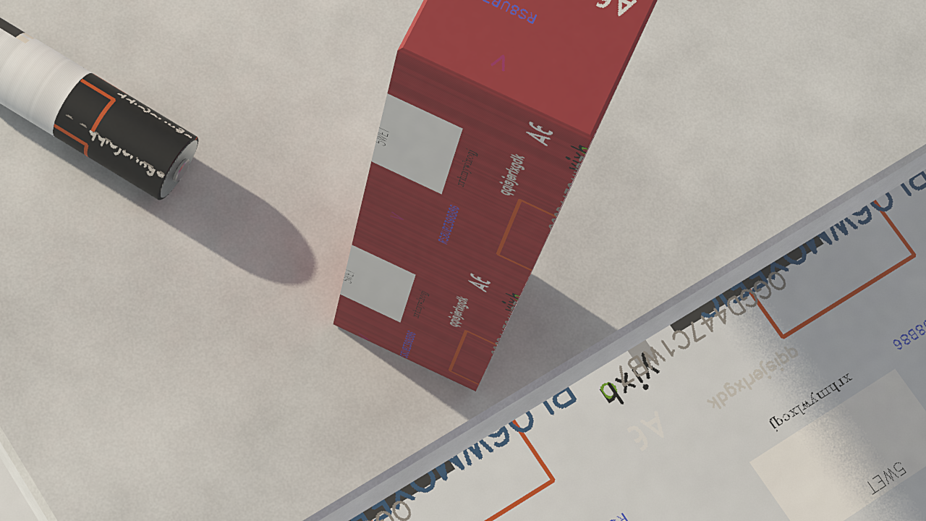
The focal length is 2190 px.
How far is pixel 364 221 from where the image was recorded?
0.543 meters

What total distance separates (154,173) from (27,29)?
0.067 meters

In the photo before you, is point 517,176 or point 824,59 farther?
point 824,59

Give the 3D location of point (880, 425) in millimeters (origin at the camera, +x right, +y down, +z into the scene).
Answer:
(265, 104, 1388)

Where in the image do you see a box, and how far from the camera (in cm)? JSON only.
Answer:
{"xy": [477, 168], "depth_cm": 48.9}

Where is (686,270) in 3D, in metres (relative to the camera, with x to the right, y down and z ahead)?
(0.065, 0.003, 0.639)

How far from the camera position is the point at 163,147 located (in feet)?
1.995

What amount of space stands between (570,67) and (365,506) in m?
0.205

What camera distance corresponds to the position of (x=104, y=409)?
60.1 centimetres

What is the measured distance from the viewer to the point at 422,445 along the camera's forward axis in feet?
2.000

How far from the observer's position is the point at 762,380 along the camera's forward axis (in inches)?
54.65

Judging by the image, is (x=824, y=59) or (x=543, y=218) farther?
(x=824, y=59)

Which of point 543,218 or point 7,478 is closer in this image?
point 543,218

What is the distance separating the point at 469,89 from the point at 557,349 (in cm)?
18.1

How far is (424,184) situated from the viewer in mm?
508

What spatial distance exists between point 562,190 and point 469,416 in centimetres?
14.8

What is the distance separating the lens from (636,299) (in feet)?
2.078

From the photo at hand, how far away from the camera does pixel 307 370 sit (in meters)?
0.613
